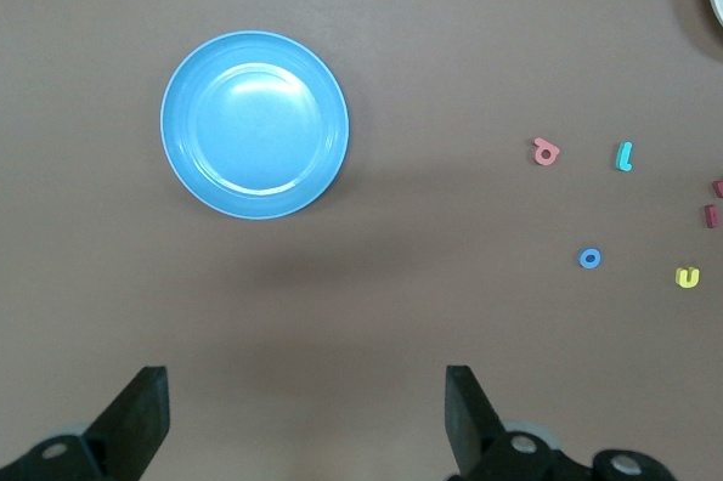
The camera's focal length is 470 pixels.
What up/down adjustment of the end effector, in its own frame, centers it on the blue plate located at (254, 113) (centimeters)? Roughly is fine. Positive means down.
-12

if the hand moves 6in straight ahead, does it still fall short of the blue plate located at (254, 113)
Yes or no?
yes

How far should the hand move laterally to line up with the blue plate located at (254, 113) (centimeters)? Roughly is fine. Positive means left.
8

